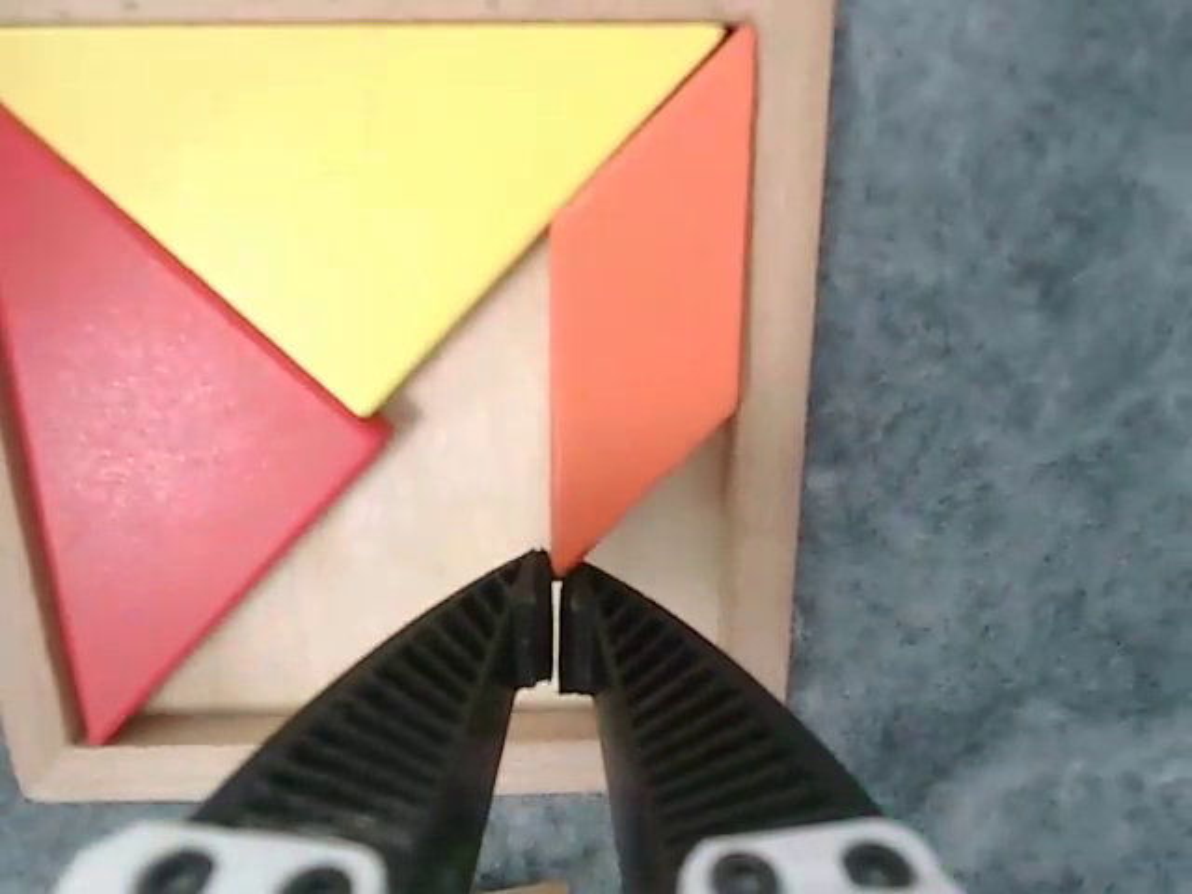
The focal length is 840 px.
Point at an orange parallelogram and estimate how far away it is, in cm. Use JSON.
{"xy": [643, 280], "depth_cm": 11.2}
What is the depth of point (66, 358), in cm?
11.4
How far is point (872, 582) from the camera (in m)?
0.14
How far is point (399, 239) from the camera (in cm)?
10.9
